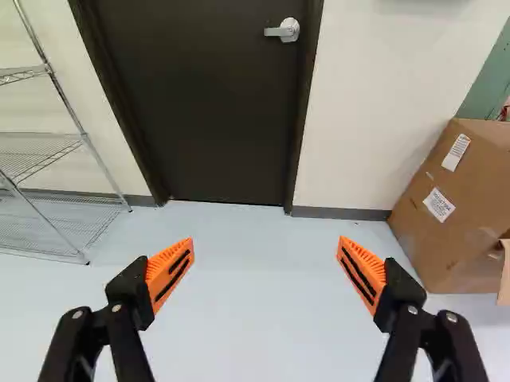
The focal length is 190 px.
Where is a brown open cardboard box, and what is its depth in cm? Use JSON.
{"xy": [449, 207], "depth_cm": 81.9}
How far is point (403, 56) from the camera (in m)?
0.74
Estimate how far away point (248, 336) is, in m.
0.78
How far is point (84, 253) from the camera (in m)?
1.04
